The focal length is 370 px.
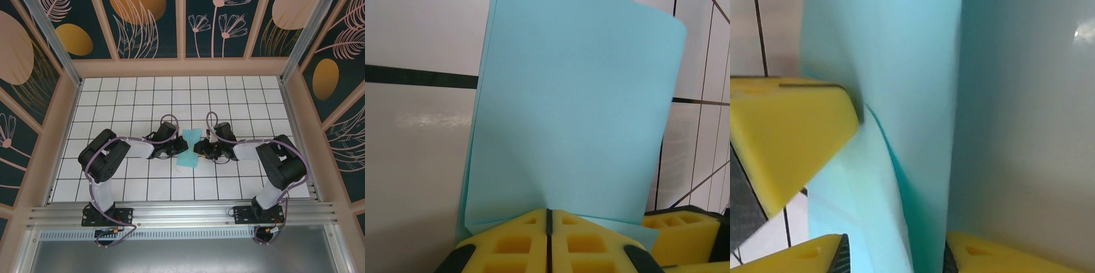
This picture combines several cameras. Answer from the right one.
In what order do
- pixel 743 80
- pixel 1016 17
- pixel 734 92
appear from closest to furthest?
pixel 1016 17, pixel 734 92, pixel 743 80

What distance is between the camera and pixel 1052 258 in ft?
0.275

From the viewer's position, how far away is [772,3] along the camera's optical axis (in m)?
0.150

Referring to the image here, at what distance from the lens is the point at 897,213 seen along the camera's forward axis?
0.112m

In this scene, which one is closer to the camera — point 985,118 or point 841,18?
point 985,118

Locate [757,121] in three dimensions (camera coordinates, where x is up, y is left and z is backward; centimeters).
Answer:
(0.4, 4.0, -9.3)

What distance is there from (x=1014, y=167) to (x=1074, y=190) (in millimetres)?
13

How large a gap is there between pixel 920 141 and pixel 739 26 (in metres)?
0.135

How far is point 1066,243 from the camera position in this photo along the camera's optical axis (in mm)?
81

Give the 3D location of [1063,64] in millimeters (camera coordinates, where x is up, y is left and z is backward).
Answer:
(14, -29, -71)

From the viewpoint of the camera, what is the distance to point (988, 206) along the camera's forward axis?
0.093m

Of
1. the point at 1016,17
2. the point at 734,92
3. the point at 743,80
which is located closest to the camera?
the point at 1016,17

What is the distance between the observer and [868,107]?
115 mm

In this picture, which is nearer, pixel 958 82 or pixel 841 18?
pixel 958 82

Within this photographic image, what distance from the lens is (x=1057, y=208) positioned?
0.263ft

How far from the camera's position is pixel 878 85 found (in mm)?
110

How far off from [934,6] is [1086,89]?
1.55 inches

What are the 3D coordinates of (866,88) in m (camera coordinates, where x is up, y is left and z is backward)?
(0.015, 0.014, -0.114)

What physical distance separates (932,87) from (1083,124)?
3.6 centimetres

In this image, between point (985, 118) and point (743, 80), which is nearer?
point (985, 118)

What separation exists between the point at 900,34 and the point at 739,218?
65mm

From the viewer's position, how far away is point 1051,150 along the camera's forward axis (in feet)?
0.255

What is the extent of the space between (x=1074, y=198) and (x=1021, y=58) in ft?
0.099
